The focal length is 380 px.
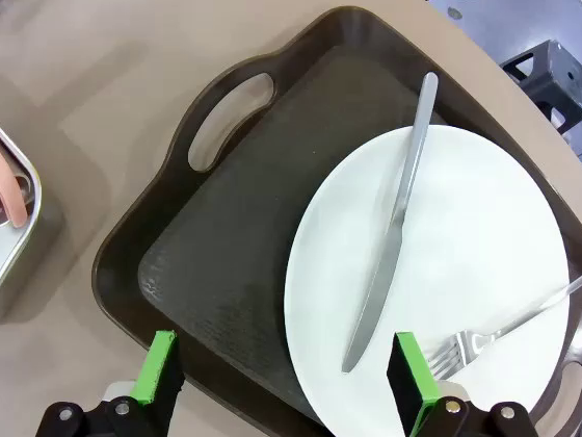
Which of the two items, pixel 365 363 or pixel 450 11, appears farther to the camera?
pixel 450 11

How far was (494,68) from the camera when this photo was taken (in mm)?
311

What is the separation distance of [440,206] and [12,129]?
32.6 centimetres

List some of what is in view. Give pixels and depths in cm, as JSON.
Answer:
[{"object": "knife", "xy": [390, 250], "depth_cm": 24.8}, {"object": "fork", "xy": [514, 323], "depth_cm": 25.8}]

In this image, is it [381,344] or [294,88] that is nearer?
[381,344]

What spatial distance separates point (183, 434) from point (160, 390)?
0.490 feet

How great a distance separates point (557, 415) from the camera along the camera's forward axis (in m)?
0.270

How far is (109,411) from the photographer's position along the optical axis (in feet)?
0.274

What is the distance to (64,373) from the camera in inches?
8.07

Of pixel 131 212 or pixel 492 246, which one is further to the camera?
pixel 492 246

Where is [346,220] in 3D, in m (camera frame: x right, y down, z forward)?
(0.036, 0.001, 0.240)

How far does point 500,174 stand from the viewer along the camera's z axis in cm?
27.1

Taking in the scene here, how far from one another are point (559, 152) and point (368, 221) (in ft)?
0.809

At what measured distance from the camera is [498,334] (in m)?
0.255

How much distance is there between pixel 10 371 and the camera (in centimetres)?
19.6

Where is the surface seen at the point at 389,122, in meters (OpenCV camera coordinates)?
(0.075, -0.074, 0.276)

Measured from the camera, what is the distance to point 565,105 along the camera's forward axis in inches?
41.96

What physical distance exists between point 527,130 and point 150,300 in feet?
1.171
